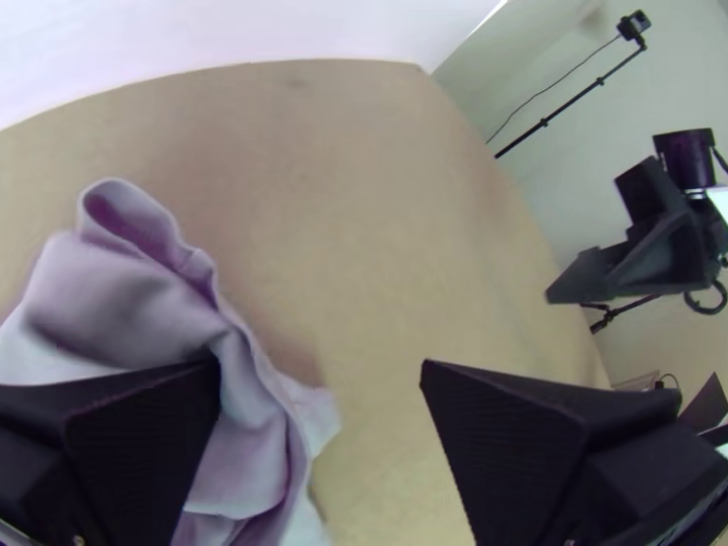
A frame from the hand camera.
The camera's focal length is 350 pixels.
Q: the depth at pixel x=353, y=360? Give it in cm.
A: It's about 24.2 cm away.
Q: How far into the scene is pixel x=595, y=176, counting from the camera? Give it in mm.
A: Estimated at 1271 mm.
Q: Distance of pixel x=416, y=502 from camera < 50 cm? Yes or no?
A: Yes
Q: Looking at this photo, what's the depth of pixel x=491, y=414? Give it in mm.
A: Close to 71 mm.
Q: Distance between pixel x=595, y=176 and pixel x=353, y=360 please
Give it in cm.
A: About 155.0 cm.
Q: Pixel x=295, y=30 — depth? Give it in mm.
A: It's 313 mm away.
